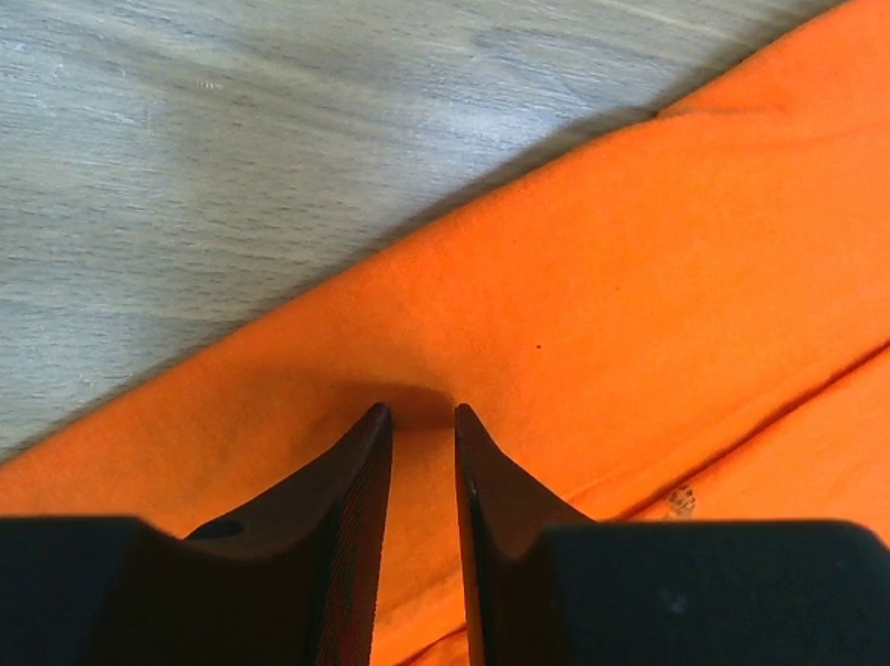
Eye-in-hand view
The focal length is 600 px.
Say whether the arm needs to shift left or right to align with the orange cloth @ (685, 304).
right

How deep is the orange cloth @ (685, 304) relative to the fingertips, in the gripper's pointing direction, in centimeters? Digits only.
3.1

